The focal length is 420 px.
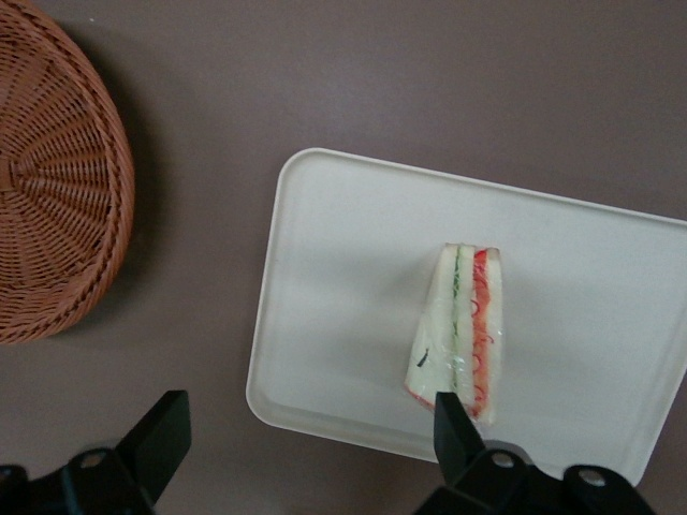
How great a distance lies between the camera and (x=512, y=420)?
15.18 inches

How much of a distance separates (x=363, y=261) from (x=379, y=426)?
0.536ft

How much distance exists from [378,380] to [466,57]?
28.8 centimetres

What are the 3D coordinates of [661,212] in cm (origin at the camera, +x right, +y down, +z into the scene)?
(25.8, -4.1, 33.9)

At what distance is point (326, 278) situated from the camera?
0.38 metres

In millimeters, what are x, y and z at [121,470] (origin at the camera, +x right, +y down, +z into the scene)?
(-55, 51, 101)

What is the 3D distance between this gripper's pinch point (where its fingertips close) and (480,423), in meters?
0.17

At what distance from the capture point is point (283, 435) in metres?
0.41

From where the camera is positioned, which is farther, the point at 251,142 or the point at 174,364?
the point at 174,364

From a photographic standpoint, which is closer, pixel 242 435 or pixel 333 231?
pixel 333 231

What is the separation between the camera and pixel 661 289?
0.35 metres

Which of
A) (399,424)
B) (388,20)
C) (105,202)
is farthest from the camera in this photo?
(399,424)

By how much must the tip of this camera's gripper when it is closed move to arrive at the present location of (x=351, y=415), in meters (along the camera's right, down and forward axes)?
(0.017, 0.095, 0.238)

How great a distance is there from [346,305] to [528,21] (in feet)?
0.89

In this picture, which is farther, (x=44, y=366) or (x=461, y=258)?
(x=44, y=366)

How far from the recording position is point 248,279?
384 mm

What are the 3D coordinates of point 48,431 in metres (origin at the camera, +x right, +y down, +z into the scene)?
(-0.315, 0.179, 0.439)

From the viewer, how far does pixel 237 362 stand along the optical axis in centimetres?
40.2

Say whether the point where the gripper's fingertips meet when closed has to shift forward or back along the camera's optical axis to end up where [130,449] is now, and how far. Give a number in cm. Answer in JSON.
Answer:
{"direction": "back", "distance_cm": 5.1}

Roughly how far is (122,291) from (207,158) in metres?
0.15

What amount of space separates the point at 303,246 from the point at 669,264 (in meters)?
0.31

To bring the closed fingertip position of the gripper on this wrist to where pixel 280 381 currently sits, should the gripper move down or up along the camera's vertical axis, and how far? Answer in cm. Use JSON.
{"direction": "down", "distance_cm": 6.2}

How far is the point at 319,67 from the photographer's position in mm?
341

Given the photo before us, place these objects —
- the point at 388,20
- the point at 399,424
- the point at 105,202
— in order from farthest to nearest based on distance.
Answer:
the point at 399,424
the point at 105,202
the point at 388,20

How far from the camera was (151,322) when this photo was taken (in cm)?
40.1

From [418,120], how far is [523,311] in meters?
0.19

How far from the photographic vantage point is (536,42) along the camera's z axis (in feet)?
1.06
